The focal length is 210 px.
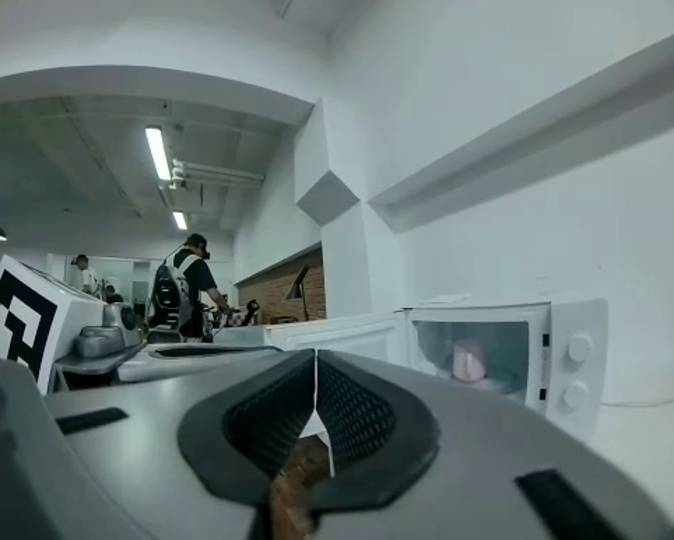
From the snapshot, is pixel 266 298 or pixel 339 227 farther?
pixel 266 298

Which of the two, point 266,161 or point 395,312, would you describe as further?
point 266,161

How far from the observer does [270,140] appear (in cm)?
252.4

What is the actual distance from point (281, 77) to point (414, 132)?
2.933ft

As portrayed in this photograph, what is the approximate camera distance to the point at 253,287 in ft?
12.57

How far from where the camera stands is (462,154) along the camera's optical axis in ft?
2.01

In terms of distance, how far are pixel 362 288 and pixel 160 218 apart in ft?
18.86

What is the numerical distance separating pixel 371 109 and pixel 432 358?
3.712 feet

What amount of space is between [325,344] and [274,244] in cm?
210.4

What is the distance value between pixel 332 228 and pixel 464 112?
852 mm

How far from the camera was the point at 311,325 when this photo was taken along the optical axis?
43.3 cm

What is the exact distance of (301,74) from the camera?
1013mm

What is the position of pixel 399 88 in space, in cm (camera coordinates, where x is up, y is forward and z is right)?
(80.5, 74.1, 29.7)

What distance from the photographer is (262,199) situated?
2976 mm

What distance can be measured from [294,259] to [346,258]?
1.28m

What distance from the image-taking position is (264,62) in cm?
87.9

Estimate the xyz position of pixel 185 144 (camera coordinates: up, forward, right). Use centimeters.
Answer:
(175.8, 226.7, -215.9)

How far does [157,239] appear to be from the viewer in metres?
4.15

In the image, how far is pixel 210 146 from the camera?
8.002ft

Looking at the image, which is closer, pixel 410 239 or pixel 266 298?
pixel 410 239

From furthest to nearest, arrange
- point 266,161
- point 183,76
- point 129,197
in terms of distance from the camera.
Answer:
point 129,197
point 266,161
point 183,76

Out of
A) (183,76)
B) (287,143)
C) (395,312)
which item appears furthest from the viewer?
(287,143)

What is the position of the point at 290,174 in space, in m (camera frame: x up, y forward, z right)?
(1.002, 2.034, -0.485)
